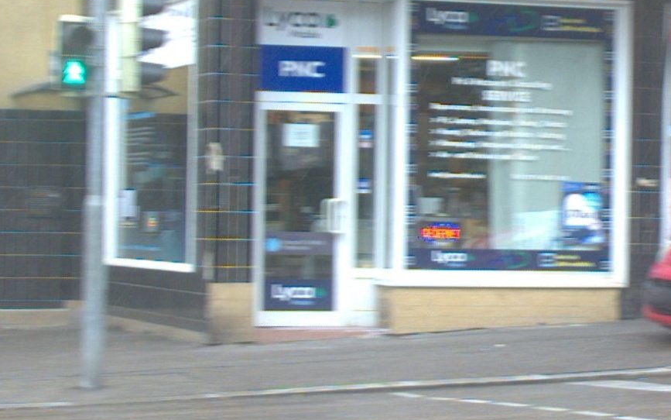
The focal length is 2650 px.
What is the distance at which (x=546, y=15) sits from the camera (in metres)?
25.3

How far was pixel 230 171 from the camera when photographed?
79.8ft

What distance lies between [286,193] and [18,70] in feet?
18.8

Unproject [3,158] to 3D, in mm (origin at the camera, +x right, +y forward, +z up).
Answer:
(-3696, 29649, 571)

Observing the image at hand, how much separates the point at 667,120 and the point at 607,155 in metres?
0.68

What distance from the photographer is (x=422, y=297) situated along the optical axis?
2487 cm

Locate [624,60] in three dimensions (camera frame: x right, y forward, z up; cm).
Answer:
(280, 2563, 144)

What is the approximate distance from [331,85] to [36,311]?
20.2 ft

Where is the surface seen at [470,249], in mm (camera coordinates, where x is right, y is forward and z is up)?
(1282, 25055, -369)

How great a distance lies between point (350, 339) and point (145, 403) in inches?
196

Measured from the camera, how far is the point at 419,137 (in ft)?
81.4

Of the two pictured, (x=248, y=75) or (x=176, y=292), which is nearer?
(x=248, y=75)

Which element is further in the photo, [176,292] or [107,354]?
[176,292]

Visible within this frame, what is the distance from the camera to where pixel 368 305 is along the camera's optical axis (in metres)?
25.2

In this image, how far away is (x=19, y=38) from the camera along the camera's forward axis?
2964 centimetres

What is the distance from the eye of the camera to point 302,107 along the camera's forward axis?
81.8ft

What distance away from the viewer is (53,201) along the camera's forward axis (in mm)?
29771

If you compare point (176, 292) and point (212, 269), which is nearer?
point (212, 269)

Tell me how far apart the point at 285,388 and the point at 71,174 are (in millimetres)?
9954

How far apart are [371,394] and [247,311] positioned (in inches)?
154

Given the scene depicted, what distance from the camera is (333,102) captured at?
2502 cm
